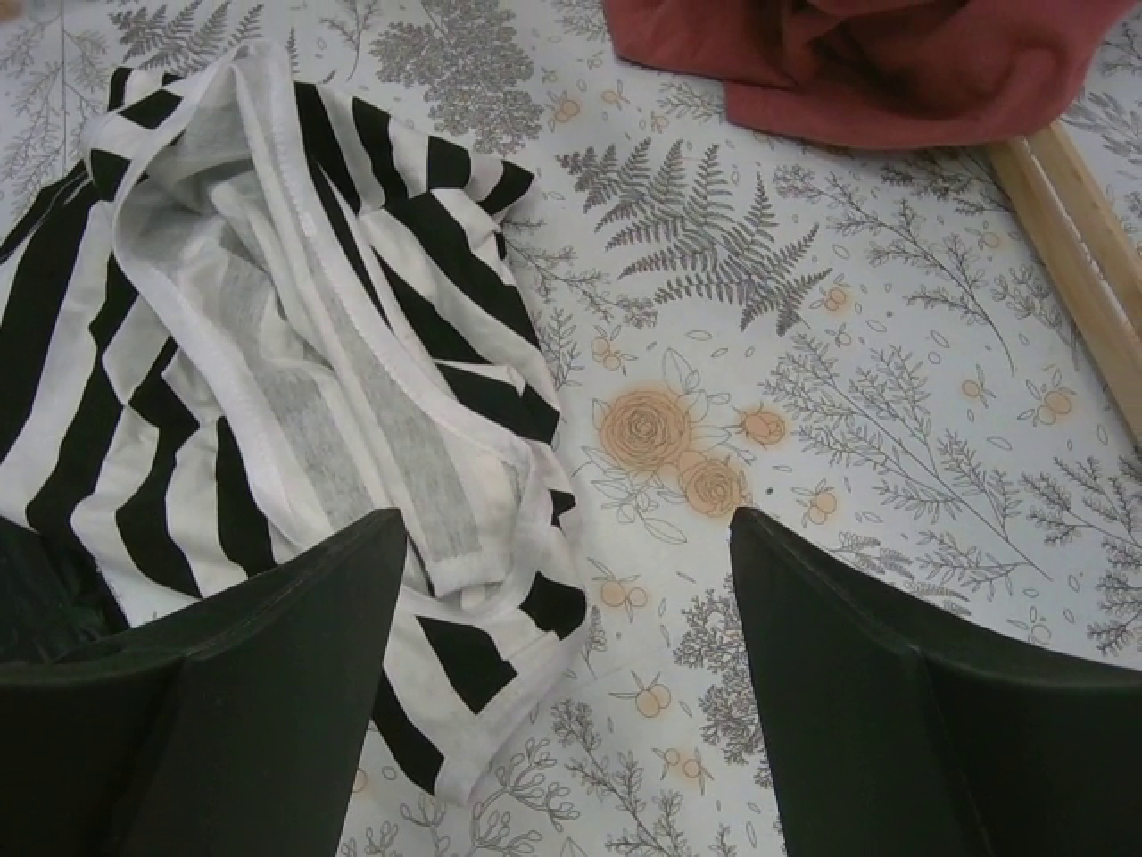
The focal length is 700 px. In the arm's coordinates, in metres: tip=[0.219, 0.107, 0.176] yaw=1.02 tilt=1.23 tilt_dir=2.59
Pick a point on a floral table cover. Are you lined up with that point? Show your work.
Floral table cover: at (810, 334)
Spot straight below the gripper: (563, 598)
Error right in the picture ≈ 0.122 m
Error up in the picture ≈ 0.137 m
Picture right, in the arm's axes = (cos(yaw), sin(yaw)) = (cos(1.02), sin(1.02)) = (0.523, 0.852)
Picture up, in the arm's axes = (-sin(yaw), cos(yaw)) = (-0.852, 0.523)
Move = error right × picture right + error up × picture up = 0.122 × (0.523, 0.852) + 0.137 × (-0.852, 0.523) = (-0.053, 0.176) m
Goal = tip + move = (0.219, 0.107) + (-0.053, 0.176) = (0.166, 0.283) m
Length of the move = √((-0.053)² + 0.176²) = 0.184 m
Lined up (within 0.02 m)? 0.184 ≥ 0.02, so no
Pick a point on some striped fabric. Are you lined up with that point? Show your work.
Striped fabric: at (268, 338)
Spot straight below the gripper: (563, 598)
Error right in the picture ≈ -0.123 m
Error up in the picture ≈ 0.105 m
Picture right, in the arm's axes = (cos(yaw), sin(yaw)) = (cos(1.02), sin(1.02)) = (0.523, 0.852)
Picture up, in the arm's axes = (-sin(yaw), cos(yaw)) = (-0.852, 0.523)
Move = error right × picture right + error up × picture up = -0.123 × (0.523, 0.852) + 0.105 × (-0.852, 0.523) = (-0.154, -0.050) m
Goal = tip + move = (0.219, 0.107) + (-0.154, -0.050) = (0.065, 0.057) m
Length of the move = √((-0.154)² + (-0.050)²) = 0.162 m
Lined up (within 0.02 m)? 0.162 ≥ 0.02, so no
